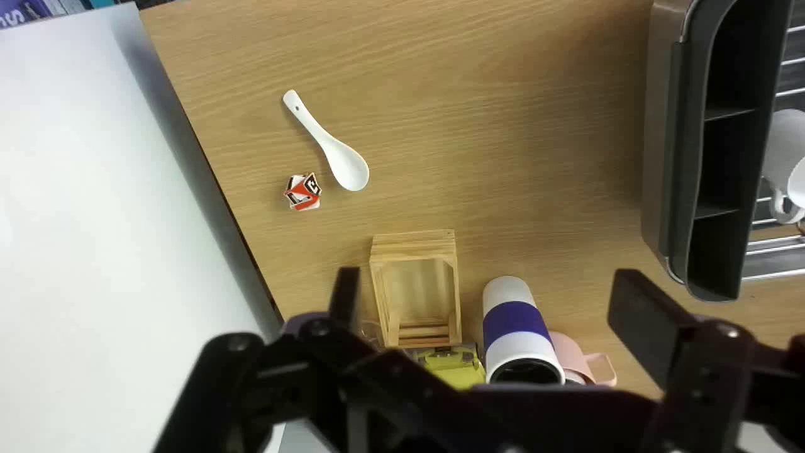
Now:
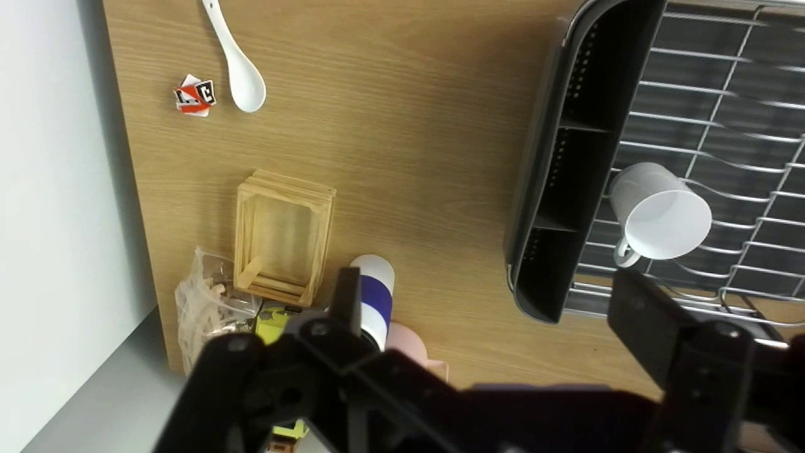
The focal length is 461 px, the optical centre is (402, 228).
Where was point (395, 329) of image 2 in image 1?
[544, 337]
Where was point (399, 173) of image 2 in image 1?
[510, 196]
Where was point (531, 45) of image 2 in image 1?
[618, 35]
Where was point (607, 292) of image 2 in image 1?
[766, 247]
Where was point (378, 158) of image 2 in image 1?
[486, 189]
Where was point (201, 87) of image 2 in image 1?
[307, 182]
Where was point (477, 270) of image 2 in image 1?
[611, 260]
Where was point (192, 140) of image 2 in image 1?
[308, 229]
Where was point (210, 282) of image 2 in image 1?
hidden
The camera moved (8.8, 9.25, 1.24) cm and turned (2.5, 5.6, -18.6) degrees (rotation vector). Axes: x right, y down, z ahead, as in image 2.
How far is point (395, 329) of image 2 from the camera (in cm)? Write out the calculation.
Match in image 1: (544, 337)
Lens distortion: small
Without the rotation = (544, 337) rotated by (-2.5, -5.6, 18.6) degrees = (454, 388)
Disparity in x = 454 - 395 = 59 px
Pixels from centre = 454 - 402 = 52 px
Depth = (focal length × move right - pixels from centre × move ahead) / disparity = (461 × 8.8 - 52 × 1.24) / 59 = (4056.8 - 64.48) / 59 = 3992.32 / 59 = 67.7 cm
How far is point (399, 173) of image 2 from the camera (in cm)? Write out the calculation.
Match in image 1: (510, 196)
Lens distortion: small
Without the rotation = (510, 196) rotated by (-2.5, -5.6, 18.6) degrees = (465, 244)
Disparity in y = 244 - 173 = 71 px
Pixels from centre = 244 - 228 = 16 px
Depth = (focal length × move down - pixels from centre × move ahead) / disparity = (461 × 9.25 - 16 × 1.24) / 71 = (4264.25 - 19.84) / 71 = 4244.41 / 71 = 59.8 cm
